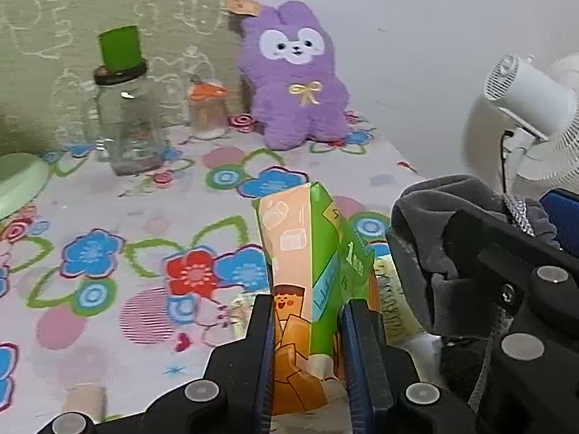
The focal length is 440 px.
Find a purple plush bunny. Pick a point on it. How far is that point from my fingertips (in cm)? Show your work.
Where the fingertips would meet: at (305, 310), depth: about 13.1 cm
Purple plush bunny: at (287, 49), depth: about 56.3 cm
Forward = object depth - fingertip depth = 56.3 - 13.1 = 43.2 cm
Right of the fingertips: about -2.5 cm
Down from the fingertips: about -23.4 cm
Distance = sqrt(forward^2 + right^2 + down^2) = sqrt(43.2^2 + (-2.5)^2 + (-23.4)^2) = 49.2 cm
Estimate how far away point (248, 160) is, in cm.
55.7
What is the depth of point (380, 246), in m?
0.41
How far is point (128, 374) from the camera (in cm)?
29.5
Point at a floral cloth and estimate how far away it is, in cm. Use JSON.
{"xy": [115, 281], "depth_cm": 37.9}
